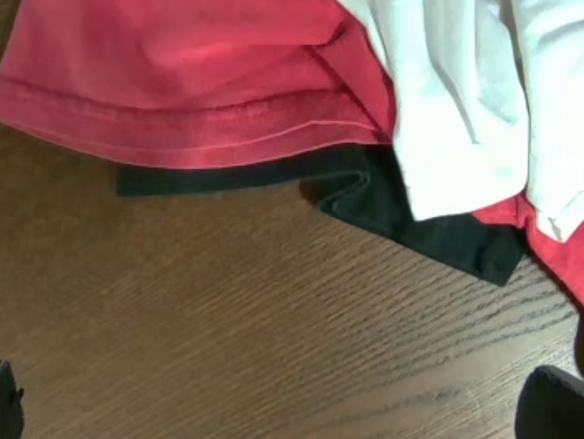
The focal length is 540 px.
> So if I just push forward from here, do I pass within 3 cm of the red cloth located at <191, 63>? (Y/N)
N
> Distance between end-effector fingertips and the black garment located at <351, 174> in cm? Tell me briefly.
My estimate: 11.1 cm.
> How far forward, along the gripper's axis, is the red cloth located at <191, 63> from the tips of the jaws in cm? Tell me briefly.
Still 12.6 cm.
